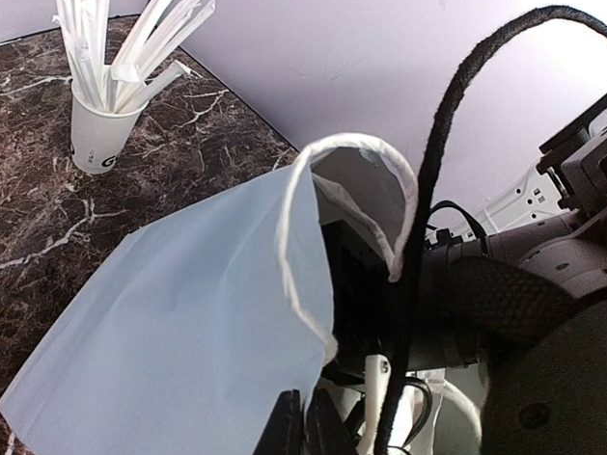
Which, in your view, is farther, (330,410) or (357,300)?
(357,300)

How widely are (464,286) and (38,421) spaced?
1.018ft

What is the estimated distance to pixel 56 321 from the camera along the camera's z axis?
241 mm

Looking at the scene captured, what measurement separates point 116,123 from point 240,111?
33.7 cm

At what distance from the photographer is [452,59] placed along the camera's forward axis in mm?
498

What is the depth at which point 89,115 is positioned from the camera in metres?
0.27

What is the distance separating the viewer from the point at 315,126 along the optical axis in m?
0.67

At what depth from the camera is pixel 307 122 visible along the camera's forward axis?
672 mm

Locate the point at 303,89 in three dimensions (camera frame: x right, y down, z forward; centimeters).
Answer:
(0.1, -28.1, 63.4)

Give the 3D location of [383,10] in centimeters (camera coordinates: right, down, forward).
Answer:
(14.6, -39.0, 49.5)

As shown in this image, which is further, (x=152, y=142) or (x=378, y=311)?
(x=152, y=142)

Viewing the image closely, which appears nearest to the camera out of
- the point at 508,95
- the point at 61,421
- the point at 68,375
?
the point at 61,421

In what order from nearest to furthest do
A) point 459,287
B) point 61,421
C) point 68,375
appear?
point 459,287
point 61,421
point 68,375

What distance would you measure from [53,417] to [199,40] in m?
0.74

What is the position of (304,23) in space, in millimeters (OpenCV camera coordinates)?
(4, -395, 558)

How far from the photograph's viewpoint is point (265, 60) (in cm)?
62.7

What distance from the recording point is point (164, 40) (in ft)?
0.94

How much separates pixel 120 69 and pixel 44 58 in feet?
1.17

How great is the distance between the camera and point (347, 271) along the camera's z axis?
0.454ft

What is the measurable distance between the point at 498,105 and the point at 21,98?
769mm

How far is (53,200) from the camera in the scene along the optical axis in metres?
0.29

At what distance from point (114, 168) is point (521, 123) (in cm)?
67.2

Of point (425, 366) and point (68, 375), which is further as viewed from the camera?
point (68, 375)
